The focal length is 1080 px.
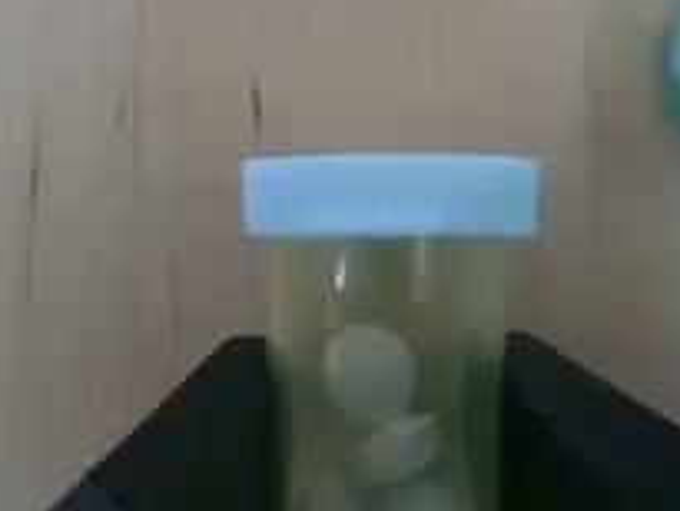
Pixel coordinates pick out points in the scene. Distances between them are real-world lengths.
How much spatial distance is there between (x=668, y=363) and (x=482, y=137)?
0.029 meters

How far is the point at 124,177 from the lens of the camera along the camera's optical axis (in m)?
0.112

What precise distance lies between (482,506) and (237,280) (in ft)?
0.108

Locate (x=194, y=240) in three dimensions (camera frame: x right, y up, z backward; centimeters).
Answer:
(-1.5, 0.2, -11.1)

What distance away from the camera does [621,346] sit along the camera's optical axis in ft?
0.357

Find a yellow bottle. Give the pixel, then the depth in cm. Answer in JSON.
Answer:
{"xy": [389, 280], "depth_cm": 10.0}

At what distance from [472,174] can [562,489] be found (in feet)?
0.091

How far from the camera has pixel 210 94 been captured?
11.1 cm

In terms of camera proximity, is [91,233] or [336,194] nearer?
[336,194]

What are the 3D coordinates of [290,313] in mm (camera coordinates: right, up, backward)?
(-5, -5, -102)

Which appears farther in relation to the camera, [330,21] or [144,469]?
[330,21]

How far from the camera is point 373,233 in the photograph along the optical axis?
0.094 m

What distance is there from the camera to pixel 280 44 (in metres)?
0.110

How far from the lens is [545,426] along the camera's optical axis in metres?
0.088

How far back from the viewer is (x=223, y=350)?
100 mm

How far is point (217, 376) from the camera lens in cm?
9.2
